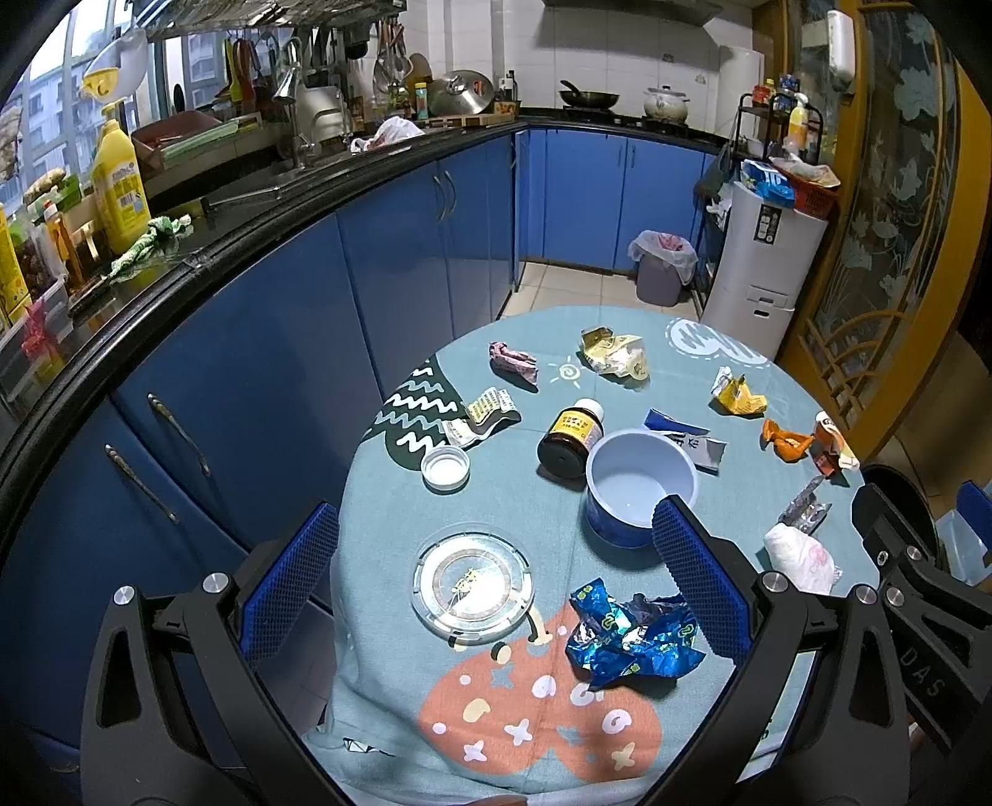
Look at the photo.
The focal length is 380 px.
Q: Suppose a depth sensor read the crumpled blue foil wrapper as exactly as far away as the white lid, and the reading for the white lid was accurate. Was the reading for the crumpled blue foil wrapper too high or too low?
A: too high
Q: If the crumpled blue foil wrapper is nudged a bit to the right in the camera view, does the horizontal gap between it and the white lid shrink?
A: no
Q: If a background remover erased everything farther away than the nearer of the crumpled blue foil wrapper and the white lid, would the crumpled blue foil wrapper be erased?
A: no
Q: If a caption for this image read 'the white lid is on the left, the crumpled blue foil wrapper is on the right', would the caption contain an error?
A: no
